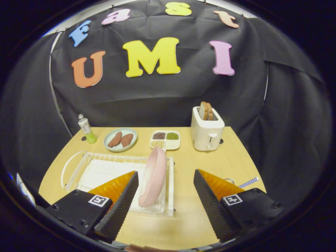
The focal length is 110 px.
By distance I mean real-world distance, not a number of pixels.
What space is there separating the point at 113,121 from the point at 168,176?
2.076 ft

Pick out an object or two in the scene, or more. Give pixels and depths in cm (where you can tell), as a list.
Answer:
- white toaster [206,132]: 46.2 cm
- table [184,217]
- small green bottle [87,130]: 51.7 cm
- white wire dish rack [93,167]
- pink plate [153,176]

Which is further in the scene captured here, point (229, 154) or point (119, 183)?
point (229, 154)

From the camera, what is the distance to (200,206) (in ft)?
0.881

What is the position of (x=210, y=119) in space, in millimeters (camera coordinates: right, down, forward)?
(195, -37, 492)

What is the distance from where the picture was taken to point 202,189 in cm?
9.9

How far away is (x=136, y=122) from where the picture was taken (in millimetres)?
801

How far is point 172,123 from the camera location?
2.663ft

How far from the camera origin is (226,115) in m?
0.784

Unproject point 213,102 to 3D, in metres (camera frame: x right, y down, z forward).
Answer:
(0.318, -0.190, 0.728)

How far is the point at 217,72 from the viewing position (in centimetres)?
60.1

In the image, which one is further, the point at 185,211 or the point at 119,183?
the point at 185,211

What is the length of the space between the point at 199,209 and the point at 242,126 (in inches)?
33.65

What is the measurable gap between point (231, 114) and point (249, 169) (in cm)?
53.1

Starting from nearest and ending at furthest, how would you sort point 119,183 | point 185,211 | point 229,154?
point 119,183, point 185,211, point 229,154

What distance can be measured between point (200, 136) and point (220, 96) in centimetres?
42.3

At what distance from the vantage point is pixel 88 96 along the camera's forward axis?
65.1 cm

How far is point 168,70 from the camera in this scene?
60.5 cm
